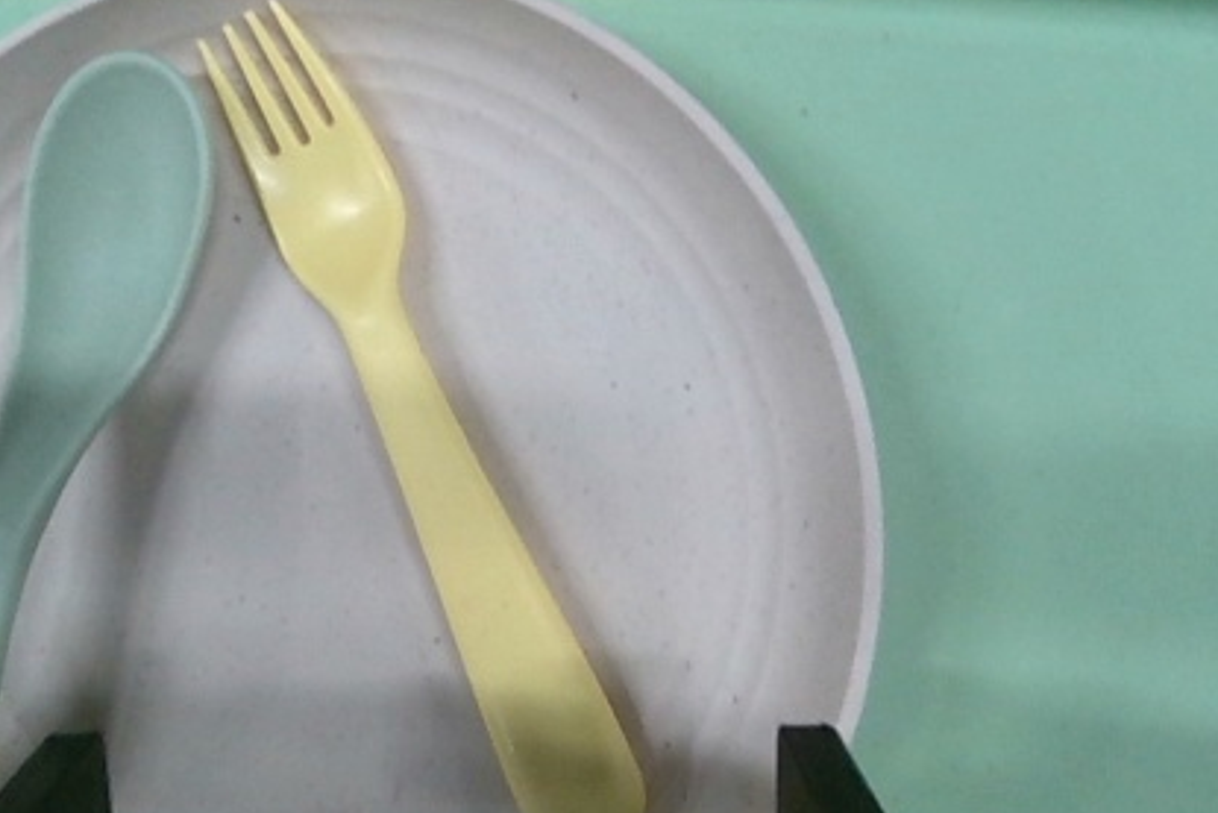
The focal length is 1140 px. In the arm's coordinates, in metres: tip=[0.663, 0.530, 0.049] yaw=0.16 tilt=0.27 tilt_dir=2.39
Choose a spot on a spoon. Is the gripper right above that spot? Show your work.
Spoon: at (42, 421)
Going straight down, the gripper lands at: (488, 700)
Offset right in the picture ≈ -0.078 m
Offset up in the picture ≈ 0.049 m
Picture right, in the arm's axes = (cos(yaw), sin(yaw)) = (cos(0.16), sin(0.16)) = (0.987, 0.159)
Picture up, in the arm's axes = (-sin(yaw), cos(yaw)) = (-0.159, 0.987)
Move = offset right × picture right + offset up × picture up = -0.078 × (0.987, 0.159) + 0.049 × (-0.159, 0.987) = (-0.085, 0.036) m
New position = tip + move = (0.663, 0.530) + (-0.085, 0.036) = (0.578, 0.566) m
Distance to move = √((-0.085)² + 0.036²) = 0.092 m
Lined up (within 0.02 m)? 0.092 ≥ 0.02, so no
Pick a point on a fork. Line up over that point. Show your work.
Fork: at (429, 482)
Going straight down, the gripper lands at: (488, 700)
Offset right in the picture ≈ -0.009 m
Offset up in the picture ≈ 0.037 m
Picture right, in the arm's axes = (cos(yaw), sin(yaw)) = (cos(0.16), sin(0.16)) = (0.987, 0.159)
Picture up, in the arm's axes = (-sin(yaw), cos(yaw)) = (-0.159, 0.987)
Move = offset right × picture right + offset up × picture up = -0.009 × (0.987, 0.159) + 0.037 × (-0.159, 0.987) = (-0.015, 0.035) m
New position = tip + move = (0.663, 0.530) + (-0.015, 0.035) = (0.648, 0.565) m
Distance to move = √((-0.015)² + 0.035²) = 0.038 m
Lined up before moving (within 0.02 m)? 0.038 ≥ 0.02, so no
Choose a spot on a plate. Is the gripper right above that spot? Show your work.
Plate: at (717, 482)
Going straight down, the gripper lands at: (488, 700)
Offset right in the picture ≈ 0.040 m
Offset up in the picture ≈ 0.036 m
Picture right, in the arm's axes = (cos(yaw), sin(yaw)) = (cos(0.16), sin(0.16)) = (0.987, 0.159)
Picture up, in the arm's axes = (-sin(yaw), cos(yaw)) = (-0.159, 0.987)
Move = offset right × picture right + offset up × picture up = 0.040 × (0.987, 0.159) + 0.036 × (-0.159, 0.987) = (0.034, 0.042) m
New position = tip + move = (0.663, 0.530) + (0.034, 0.042) = (0.697, 0.572) m
Distance to move = √(0.034² + 0.042²) = 0.054 m
Lined up (within 0.02 m)? 0.054 ≥ 0.02, so no
